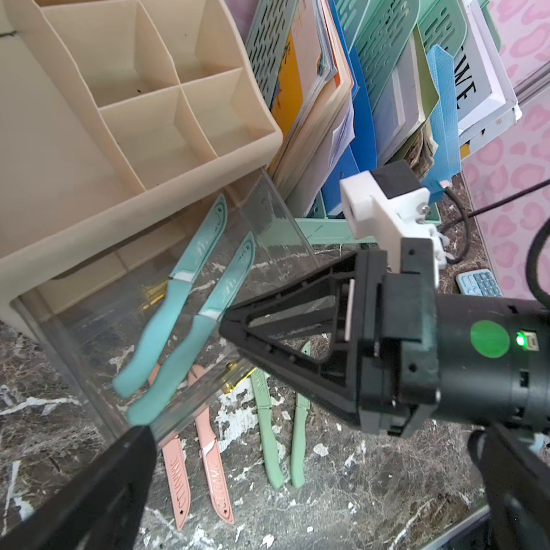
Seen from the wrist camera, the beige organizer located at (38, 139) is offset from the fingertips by 17 cm left.
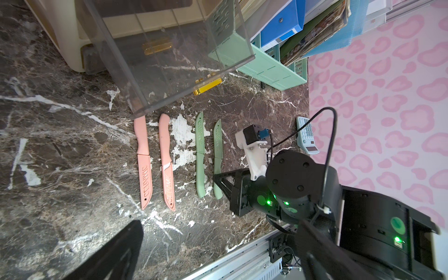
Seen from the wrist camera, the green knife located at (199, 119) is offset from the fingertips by 4 cm left.
